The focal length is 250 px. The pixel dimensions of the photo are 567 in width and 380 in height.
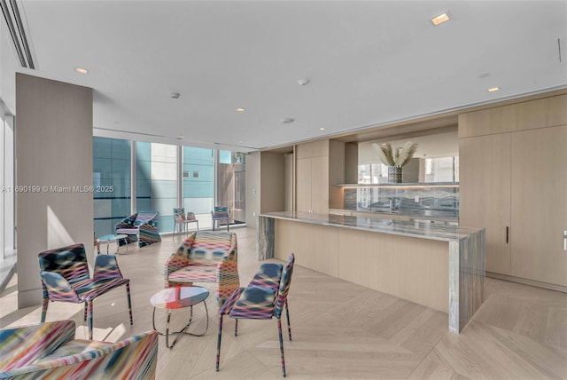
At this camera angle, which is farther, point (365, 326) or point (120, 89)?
point (120, 89)

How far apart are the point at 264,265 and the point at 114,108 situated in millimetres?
3623

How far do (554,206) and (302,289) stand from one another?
3607 mm

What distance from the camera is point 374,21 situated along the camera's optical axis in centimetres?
197

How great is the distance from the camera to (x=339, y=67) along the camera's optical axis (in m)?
2.72

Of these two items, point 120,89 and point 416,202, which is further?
point 416,202

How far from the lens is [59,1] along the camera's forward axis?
1771mm

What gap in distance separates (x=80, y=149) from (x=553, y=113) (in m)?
6.37

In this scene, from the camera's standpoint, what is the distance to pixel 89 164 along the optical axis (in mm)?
3402

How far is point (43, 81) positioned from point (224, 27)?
2619mm

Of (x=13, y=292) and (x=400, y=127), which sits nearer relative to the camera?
(x=13, y=292)

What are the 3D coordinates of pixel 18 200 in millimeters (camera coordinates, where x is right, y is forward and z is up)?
(-3064, 2924, -118)

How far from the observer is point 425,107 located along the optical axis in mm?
4039

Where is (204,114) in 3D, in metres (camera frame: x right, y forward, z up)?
(-1.39, 4.45, 1.33)

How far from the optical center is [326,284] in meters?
3.69

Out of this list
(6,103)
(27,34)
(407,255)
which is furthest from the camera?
(6,103)

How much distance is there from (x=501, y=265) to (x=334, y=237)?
257 centimetres

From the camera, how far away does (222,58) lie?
253 centimetres

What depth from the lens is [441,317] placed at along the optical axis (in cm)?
275

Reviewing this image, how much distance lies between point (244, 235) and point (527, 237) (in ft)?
20.4

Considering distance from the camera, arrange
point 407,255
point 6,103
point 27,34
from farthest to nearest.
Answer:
point 6,103 > point 407,255 > point 27,34

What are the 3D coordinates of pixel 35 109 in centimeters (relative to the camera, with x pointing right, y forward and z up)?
(-296, 303, 96)

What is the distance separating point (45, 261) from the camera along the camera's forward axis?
8.19 feet
